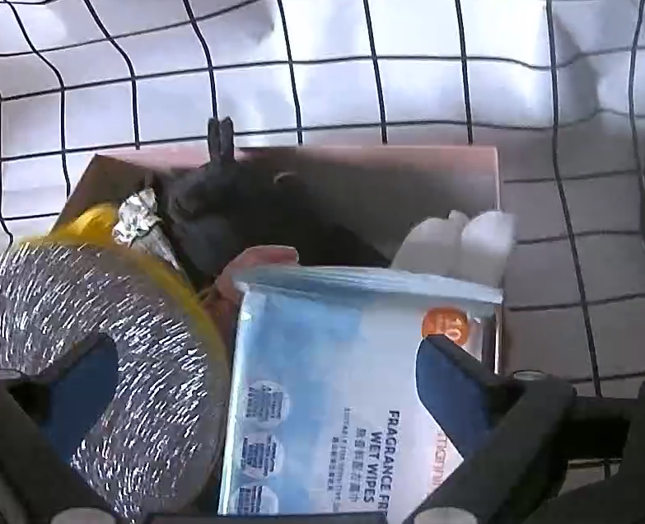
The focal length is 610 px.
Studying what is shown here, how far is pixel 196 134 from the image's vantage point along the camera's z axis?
339 mm

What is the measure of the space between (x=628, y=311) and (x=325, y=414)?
0.512 feet

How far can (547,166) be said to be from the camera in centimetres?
31.3

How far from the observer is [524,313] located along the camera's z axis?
0.272m

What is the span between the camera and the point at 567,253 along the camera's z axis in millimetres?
286

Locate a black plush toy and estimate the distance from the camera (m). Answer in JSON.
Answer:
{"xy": [224, 195], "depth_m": 0.247}

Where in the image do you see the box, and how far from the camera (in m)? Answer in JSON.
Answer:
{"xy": [422, 162], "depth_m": 0.255}

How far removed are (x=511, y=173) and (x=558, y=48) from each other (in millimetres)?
78

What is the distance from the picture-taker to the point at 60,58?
1.026 ft

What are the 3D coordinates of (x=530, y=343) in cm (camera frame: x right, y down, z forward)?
(9.3, 3.7, 26.4)

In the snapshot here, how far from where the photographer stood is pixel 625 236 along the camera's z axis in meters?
0.284

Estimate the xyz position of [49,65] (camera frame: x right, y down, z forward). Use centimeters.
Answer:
(-15.8, -11.3, 31.9)

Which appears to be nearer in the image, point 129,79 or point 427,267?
point 427,267

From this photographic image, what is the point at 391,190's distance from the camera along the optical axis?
264 mm

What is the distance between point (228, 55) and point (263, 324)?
0.593 feet

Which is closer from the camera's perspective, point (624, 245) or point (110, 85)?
point (624, 245)

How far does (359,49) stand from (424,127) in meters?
0.054

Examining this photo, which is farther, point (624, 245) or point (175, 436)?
point (624, 245)

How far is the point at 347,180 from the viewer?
265 mm

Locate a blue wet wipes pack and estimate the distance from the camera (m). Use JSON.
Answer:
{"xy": [323, 343], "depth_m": 0.206}
